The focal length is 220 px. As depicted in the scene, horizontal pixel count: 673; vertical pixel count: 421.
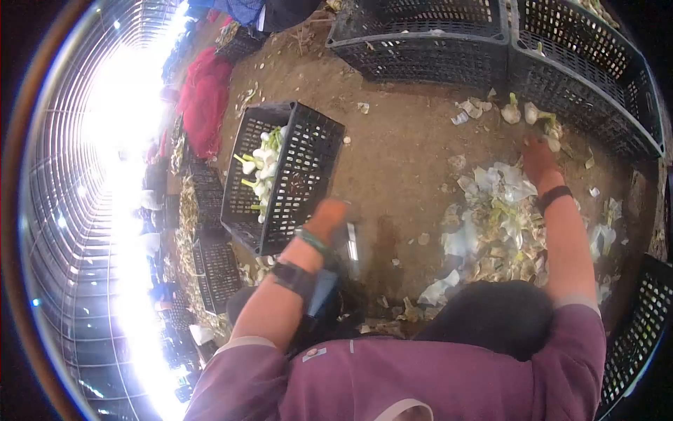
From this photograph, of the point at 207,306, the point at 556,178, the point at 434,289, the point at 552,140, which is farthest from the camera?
the point at 207,306

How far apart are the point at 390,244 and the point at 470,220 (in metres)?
0.24

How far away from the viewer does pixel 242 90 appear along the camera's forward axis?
3.629 ft

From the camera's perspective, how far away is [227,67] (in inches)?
49.11

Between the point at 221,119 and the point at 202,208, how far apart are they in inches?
30.19

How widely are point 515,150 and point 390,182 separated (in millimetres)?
362

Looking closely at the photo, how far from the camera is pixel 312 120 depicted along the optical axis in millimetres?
551

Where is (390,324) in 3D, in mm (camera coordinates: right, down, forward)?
(107, 328, 583)

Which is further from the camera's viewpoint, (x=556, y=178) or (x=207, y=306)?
(x=207, y=306)

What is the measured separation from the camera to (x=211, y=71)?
1.26 metres

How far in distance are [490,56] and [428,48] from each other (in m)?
0.14

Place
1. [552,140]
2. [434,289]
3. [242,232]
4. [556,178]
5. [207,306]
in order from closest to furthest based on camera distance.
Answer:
[556,178], [552,140], [434,289], [242,232], [207,306]

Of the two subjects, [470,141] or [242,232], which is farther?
[242,232]

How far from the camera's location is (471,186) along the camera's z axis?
0.48m

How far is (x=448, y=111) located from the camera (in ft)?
1.61

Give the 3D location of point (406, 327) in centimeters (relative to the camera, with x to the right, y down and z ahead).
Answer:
(15.1, 32.7, 55.0)

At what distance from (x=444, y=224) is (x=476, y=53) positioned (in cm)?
41.9

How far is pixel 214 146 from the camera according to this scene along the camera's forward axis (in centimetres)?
134.6

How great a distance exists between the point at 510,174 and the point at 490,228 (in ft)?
0.47

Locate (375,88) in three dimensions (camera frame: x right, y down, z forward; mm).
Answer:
(68, -407, 606)

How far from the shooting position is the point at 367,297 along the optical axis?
65.8 cm

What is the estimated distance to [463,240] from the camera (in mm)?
492
